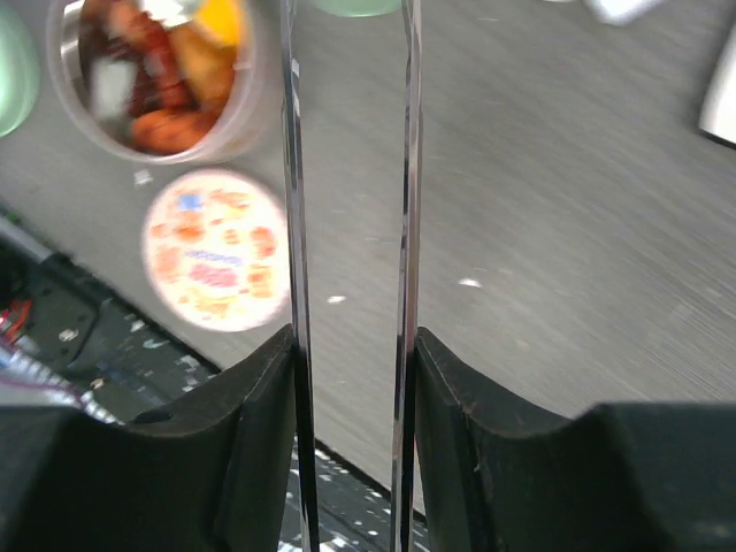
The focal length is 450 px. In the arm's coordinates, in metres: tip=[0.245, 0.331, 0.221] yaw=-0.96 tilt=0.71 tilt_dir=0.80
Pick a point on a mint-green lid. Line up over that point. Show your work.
Mint-green lid: pixel (18, 58)
Where the gripper would land: (400, 258)
Offset right in the image ≈ -0.303 m
Offset up in the image ≈ 0.155 m
Image right, in the arm's axes = (cos(yaw), sin(yaw)) = (cos(-0.96), sin(-0.96)) = (0.574, -0.819)
Image up, in the arm's axes = (-sin(yaw), cos(yaw)) = (0.819, 0.574)
Move = offset right × image right + offset up × image up = -0.303 × (0.574, -0.819) + 0.155 × (0.819, 0.574) = (-0.047, 0.337) m
Goal = tip + move = (0.245, 0.331) + (-0.047, 0.337) = (0.198, 0.668) m
Distance to move = √((-0.047)² + 0.337²) = 0.340 m
Lined up before the move (within 0.02 m)? 0.340 ≥ 0.02, so no
